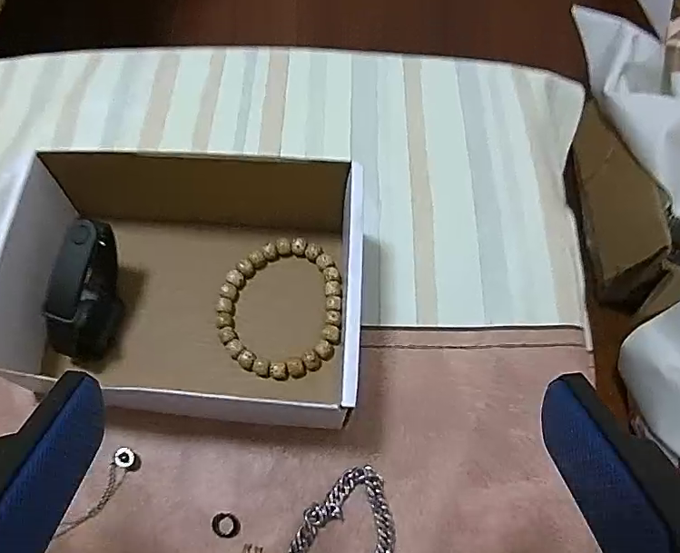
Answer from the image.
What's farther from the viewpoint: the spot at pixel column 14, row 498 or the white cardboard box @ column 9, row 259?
The white cardboard box @ column 9, row 259
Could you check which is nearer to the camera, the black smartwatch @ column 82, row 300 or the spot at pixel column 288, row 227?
The black smartwatch @ column 82, row 300
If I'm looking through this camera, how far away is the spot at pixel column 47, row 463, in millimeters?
Around 82mm
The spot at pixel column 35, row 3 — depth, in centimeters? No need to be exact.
Around 102cm
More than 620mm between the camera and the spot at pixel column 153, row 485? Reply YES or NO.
NO
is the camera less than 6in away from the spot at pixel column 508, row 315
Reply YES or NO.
NO
